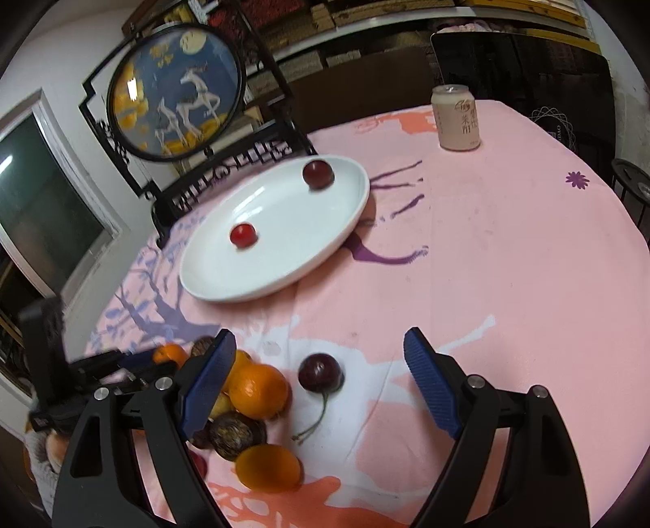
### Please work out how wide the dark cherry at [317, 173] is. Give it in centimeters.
About 4.0 cm.

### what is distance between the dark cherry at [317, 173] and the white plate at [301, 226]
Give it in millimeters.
About 81 mm.

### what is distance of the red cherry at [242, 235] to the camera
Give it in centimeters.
About 29.0 cm.

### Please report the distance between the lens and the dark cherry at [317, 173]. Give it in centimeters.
About 31.5 cm.

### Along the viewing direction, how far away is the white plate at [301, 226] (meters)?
About 0.293 m.

